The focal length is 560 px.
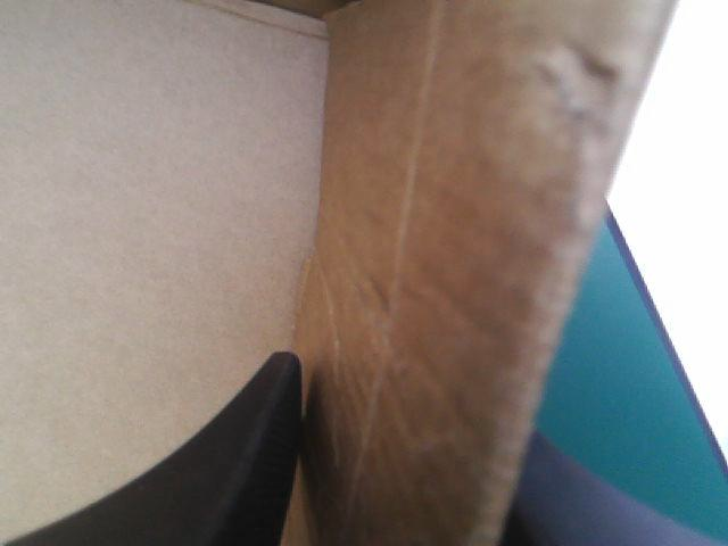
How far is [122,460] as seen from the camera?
0.568ft

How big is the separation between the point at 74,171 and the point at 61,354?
54 millimetres

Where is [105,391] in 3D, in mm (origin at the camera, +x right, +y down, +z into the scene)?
(-76, 43, 167)

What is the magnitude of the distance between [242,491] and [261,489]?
0.037 ft

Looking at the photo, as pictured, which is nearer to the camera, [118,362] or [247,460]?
[247,460]

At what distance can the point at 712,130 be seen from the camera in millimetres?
164

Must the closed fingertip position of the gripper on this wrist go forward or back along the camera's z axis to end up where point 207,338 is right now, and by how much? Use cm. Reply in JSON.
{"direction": "forward", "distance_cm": 4.2}

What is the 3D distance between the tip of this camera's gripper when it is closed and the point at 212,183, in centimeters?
7.2

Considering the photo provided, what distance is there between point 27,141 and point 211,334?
7.1cm

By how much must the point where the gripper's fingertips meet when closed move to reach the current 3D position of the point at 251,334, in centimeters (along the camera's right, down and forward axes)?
(-3.4, -0.6, 4.1)

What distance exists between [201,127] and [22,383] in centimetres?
9.2

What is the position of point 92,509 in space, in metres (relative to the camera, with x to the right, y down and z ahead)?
(-0.031, 0.030, 0.066)

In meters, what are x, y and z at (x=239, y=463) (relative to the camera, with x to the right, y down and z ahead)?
(-0.017, 0.030, 0.077)

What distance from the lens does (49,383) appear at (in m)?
0.166

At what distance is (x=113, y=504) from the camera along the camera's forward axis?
6.6 cm

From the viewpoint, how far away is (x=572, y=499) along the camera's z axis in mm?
70

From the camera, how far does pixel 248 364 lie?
0.166 m

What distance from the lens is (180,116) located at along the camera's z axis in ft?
0.490

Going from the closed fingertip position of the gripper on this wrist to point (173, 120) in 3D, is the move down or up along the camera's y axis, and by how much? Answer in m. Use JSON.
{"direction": "up", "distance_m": 0.066}

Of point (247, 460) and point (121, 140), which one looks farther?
point (121, 140)

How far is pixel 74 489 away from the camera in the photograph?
0.175 m

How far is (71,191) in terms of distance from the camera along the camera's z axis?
153 mm

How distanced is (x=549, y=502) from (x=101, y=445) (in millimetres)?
147
